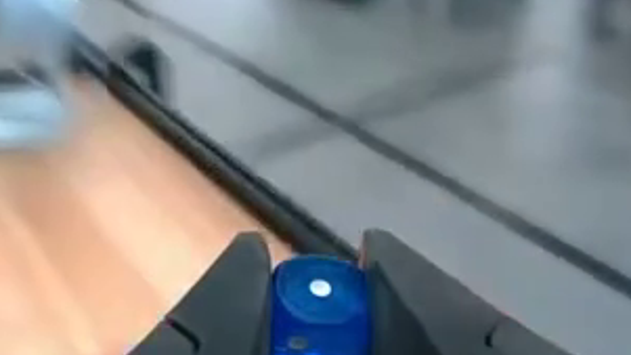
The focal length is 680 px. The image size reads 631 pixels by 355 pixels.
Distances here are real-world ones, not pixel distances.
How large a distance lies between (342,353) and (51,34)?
0.539m

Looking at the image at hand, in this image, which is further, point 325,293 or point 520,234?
point 520,234

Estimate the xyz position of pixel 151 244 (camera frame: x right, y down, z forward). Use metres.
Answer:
(-0.115, 0.047, 0.474)

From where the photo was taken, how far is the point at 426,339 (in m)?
0.076

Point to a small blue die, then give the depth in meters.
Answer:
[317,322], 0.093 meters

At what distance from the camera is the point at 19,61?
0.558 m

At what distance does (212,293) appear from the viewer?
8.1cm

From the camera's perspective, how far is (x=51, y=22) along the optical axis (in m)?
0.554

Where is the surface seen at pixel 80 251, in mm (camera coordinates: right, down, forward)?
(-164, 51, 466)

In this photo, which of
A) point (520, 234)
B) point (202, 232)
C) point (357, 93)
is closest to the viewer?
point (202, 232)

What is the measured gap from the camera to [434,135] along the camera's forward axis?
232.0 centimetres

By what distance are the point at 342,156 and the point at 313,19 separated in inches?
48.18

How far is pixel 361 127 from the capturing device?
2.353 meters

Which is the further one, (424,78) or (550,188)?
(424,78)

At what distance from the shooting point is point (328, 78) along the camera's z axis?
2.678 meters

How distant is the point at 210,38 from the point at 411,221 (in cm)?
153.0

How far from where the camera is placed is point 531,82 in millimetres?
2699
